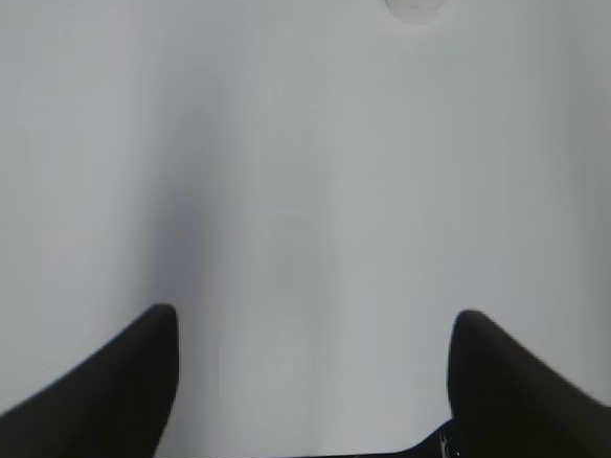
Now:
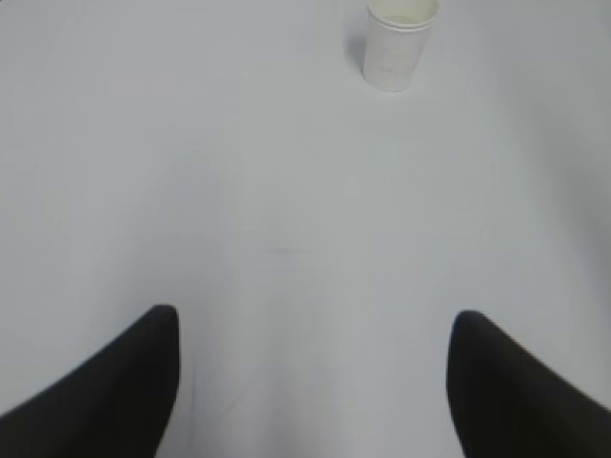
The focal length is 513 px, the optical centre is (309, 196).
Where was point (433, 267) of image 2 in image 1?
[436, 240]
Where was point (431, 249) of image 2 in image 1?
[436, 221]
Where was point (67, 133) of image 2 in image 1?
[78, 85]
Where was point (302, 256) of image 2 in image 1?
[313, 229]
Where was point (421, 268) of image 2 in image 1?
[424, 241]
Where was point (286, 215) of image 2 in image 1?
[298, 183]
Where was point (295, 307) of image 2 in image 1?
[305, 281]
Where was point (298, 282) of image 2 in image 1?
[309, 256]
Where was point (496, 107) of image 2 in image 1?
[529, 43]
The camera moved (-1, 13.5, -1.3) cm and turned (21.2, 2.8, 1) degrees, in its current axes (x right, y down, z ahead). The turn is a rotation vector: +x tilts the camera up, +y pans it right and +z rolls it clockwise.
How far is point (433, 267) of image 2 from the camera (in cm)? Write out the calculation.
Same point in image 1: (436, 240)
Lens distortion: small
With the camera's turn undone = (436, 240) rotated by (-21.2, -2.8, -1) degrees = (424, 443)
Shift in y = 443 − 267 = 176 px
Pixels from centre = 443 − 196 = 247 px
Depth = (focal length × move down − pixels from centre × move ahead) ÷ shift = (513 × 13.5 − 247 × (-1.3)) ÷ 176 = (6925.5 − (-321.1)) ÷ 176 = 7246.6 ÷ 176 = 41.2 cm
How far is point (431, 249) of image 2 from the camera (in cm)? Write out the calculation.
Same point in image 1: (436, 221)
Lens distortion: small
With the camera's turn undone = (436, 221) rotated by (-21.2, -2.8, -1) degrees = (422, 420)
Shift in y = 420 − 249 = 171 px
Pixels from centre = 420 − 196 = 224 px
Depth = (focal length × move down − pixels from centre × move ahead) ÷ shift = (513 × 13.5 − 224 × (-1.3)) ÷ 171 = (6925.5 − (-291.2)) ÷ 171 = 7216.7 ÷ 171 = 42.2 cm
